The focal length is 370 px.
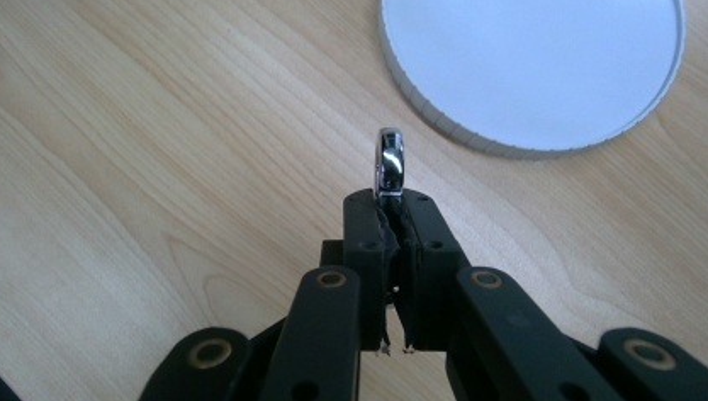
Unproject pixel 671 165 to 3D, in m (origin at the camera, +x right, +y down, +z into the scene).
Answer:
(0.176, -0.019, 0.203)

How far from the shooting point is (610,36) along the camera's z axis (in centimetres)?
20.3

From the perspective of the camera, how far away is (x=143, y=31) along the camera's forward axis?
8.28 inches

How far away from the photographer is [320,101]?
20.5cm

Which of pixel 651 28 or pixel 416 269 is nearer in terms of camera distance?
pixel 416 269

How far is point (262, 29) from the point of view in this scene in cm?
21.2

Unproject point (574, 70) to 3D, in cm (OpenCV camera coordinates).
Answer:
(11.9, -7.0, 19.8)

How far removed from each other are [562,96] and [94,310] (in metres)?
0.27

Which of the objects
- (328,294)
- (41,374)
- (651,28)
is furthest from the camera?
(651,28)

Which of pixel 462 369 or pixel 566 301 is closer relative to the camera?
pixel 462 369

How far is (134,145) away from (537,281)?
8.89 inches

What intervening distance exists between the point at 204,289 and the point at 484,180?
6.19 inches

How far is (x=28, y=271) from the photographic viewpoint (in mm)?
186

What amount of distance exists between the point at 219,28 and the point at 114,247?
0.439ft

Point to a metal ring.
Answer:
(389,163)

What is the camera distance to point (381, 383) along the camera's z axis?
0.595 feet

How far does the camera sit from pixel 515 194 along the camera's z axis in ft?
0.65

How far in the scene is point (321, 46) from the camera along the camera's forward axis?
21.1cm
